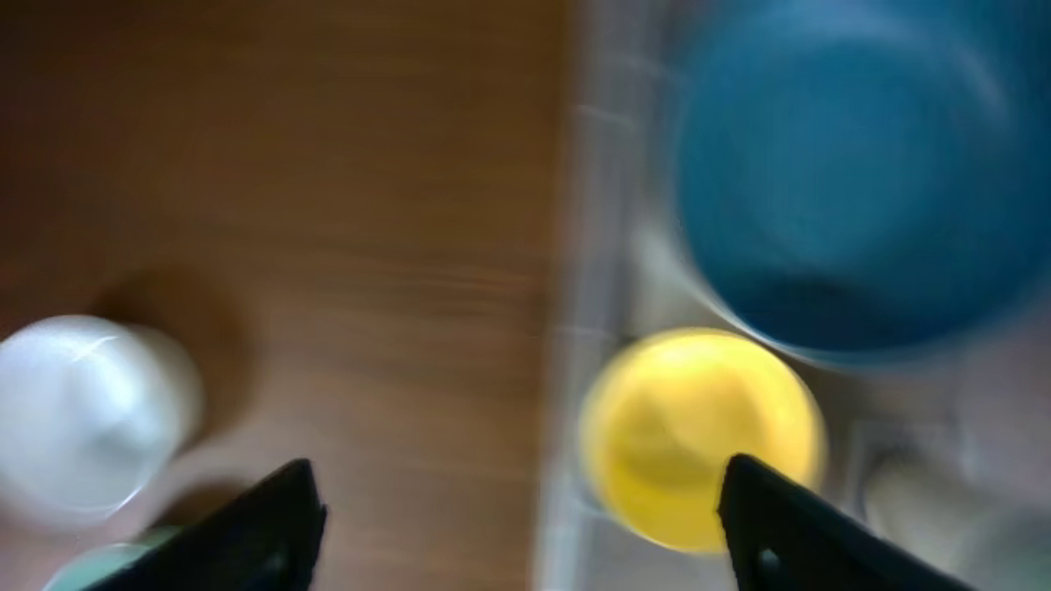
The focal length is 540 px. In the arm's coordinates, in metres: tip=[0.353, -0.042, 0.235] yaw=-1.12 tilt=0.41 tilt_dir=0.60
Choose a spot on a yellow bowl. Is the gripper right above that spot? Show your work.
Yellow bowl: at (698, 401)
Spot straight below the gripper: (551, 329)
Error right in the image ≈ 0.093 m
Error up in the image ≈ -0.043 m
Image right, in the arm's axes = (cos(yaw), sin(yaw)) = (cos(-1.12), sin(-1.12)) = (0.436, -0.900)
Image up, in the arm's axes = (-sin(yaw), cos(yaw)) = (0.900, 0.436)
Move = error right × image right + error up × image up = 0.093 × (0.436, -0.900) + (-0.043) × (0.900, 0.436) = (0.002, -0.102) m
New position = tip + move = (0.353, -0.042) + (0.002, -0.102) = (0.355, -0.144) m
Length of the move = √(0.002² + (-0.102)²) = 0.102 m
Lined up (within 0.02 m)? 0.102 ≥ 0.02, so no
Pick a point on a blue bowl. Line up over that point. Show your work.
Blue bowl: at (862, 142)
Spot straight below the gripper: (551, 329)
Error right in the image ≈ 0.173 m
Error up in the image ≈ 0.112 m
Image right, in the arm's axes = (cos(yaw), sin(yaw)) = (cos(-1.12), sin(-1.12)) = (0.436, -0.900)
Image up, in the arm's axes = (-sin(yaw), cos(yaw)) = (0.900, 0.436)
Move = error right × image right + error up × image up = 0.173 × (0.436, -0.900) + 0.112 × (0.900, 0.436) = (0.176, -0.107) m
New position = tip + move = (0.353, -0.042) + (0.176, -0.107) = (0.529, -0.149) m
Length of the move = √(0.176² + (-0.107)²) = 0.206 m
Lined up to begin with (within 0.02 m)? 0.206 ≥ 0.02, so no
